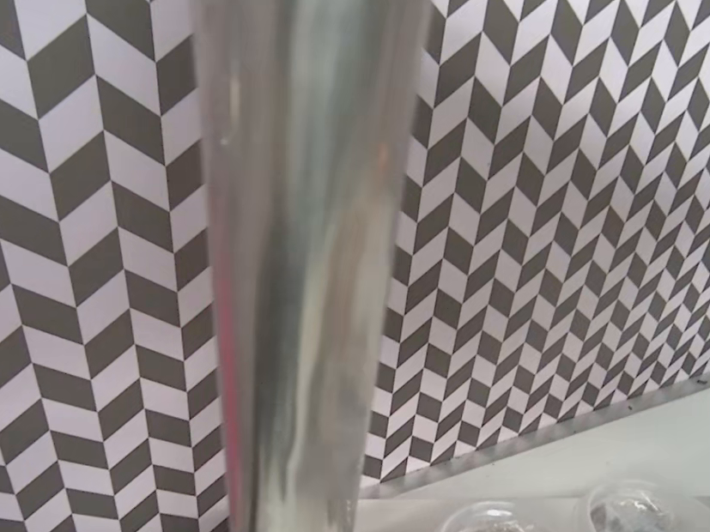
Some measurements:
<question>Please give distance of the spot at (98, 480) from the spot at (0, 289). Give it in cm.</question>
<answer>Roughly 12.5 cm</answer>
<question>What is the depth value of the spot at (0, 289) in cm?</question>
<answer>Roughly 26.4 cm</answer>
<question>I want to know how far the spot at (674, 27) is from the camera. Give it in cm.</question>
<answer>Roughly 42.6 cm</answer>
